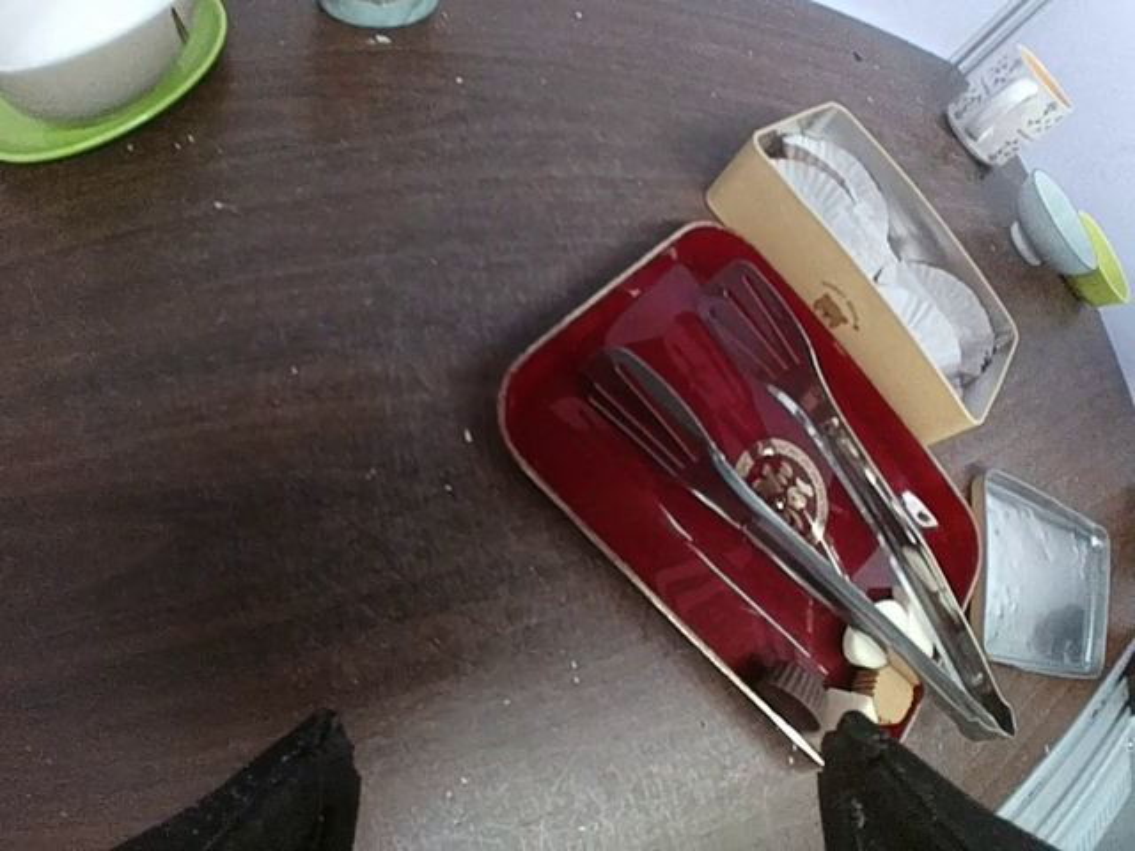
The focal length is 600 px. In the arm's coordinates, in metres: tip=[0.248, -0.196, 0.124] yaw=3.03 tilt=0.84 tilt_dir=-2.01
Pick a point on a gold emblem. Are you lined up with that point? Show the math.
Gold emblem: at (777, 468)
Going straight down, the gripper lands at: (479, 701)
Offset right in the picture ≈ 0.130 m
Offset up in the picture ≈ 0.099 m
Picture right, in the arm's axes = (cos(yaw), sin(yaw)) = (cos(3.03), sin(3.03)) = (-0.994, 0.111)
Picture up, in the arm's axes = (-sin(yaw), cos(yaw)) = (-0.111, -0.994)
Move = offset right × picture right + offset up × picture up = 0.130 × (-0.994, 0.111) + 0.099 × (-0.111, -0.994) = (-0.140, -0.084) m
Goal = tip + move = (0.248, -0.196) + (-0.140, -0.084) = (0.108, -0.280) m
Distance to move = √((-0.140)² + (-0.084)²) = 0.163 m
Lined up (within 0.02 m)? 0.163 ≥ 0.02, so no
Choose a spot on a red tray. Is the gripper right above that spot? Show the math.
Red tray: at (751, 619)
Going straight down, the gripper lands at: (479, 701)
Offset right in the picture ≈ 0.112 m
Offset up in the picture ≈ 0.032 m
Picture right, in the arm's axes = (cos(yaw), sin(yaw)) = (cos(3.03), sin(3.03)) = (-0.994, 0.111)
Picture up, in the arm's axes = (-sin(yaw), cos(yaw)) = (-0.111, -0.994)
Move = offset right × picture right + offset up × picture up = 0.112 × (-0.994, 0.111) + 0.032 × (-0.111, -0.994) = (-0.115, -0.019) m
Goal = tip + move = (0.248, -0.196) + (-0.115, -0.019) = (0.133, -0.215) m
Distance to move = √((-0.115)² + (-0.019)²) = 0.117 m
Lined up (within 0.02 m)? 0.117 ≥ 0.02, so no
